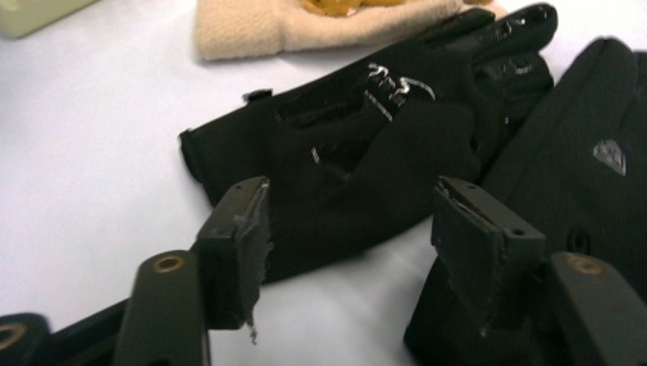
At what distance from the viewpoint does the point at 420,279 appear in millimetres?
134

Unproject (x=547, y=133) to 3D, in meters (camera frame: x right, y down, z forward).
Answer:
(0.101, -0.023, 0.147)

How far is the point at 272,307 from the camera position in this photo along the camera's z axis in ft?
0.425

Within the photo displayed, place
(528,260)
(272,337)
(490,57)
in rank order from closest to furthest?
(528,260)
(272,337)
(490,57)

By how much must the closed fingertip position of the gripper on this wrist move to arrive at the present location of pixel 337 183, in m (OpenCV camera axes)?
(-0.002, -0.008, 0.033)

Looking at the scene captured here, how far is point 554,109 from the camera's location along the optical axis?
0.153 meters

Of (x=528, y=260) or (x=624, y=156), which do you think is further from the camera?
(x=624, y=156)

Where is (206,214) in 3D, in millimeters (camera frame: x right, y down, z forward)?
(-53, 14, 151)

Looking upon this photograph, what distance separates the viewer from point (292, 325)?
0.126 meters

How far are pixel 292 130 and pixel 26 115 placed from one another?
155 mm

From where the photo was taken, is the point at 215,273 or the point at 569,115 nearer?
the point at 215,273

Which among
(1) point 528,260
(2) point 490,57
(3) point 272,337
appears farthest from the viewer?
(2) point 490,57

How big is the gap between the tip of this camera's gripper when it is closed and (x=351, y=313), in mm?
45

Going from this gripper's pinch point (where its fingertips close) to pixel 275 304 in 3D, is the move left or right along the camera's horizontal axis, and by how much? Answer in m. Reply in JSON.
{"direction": "left", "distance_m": 0.027}

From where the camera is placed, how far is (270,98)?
172 millimetres

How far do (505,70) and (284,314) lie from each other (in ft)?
0.518

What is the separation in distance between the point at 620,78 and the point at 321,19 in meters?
0.155

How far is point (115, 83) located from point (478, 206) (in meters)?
0.209

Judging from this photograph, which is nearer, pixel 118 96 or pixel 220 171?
pixel 220 171

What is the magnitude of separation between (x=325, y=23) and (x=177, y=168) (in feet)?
0.381

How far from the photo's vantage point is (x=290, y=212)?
13.5 cm

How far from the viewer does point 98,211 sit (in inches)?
6.08

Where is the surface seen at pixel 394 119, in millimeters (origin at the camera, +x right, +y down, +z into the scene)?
(34, -30, 156)

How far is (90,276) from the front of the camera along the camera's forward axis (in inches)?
5.45

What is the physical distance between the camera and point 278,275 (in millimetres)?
133

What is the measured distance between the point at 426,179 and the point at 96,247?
14.6cm

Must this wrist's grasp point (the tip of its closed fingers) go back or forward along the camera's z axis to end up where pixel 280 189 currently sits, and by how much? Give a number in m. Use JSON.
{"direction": "forward", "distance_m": 0.029}
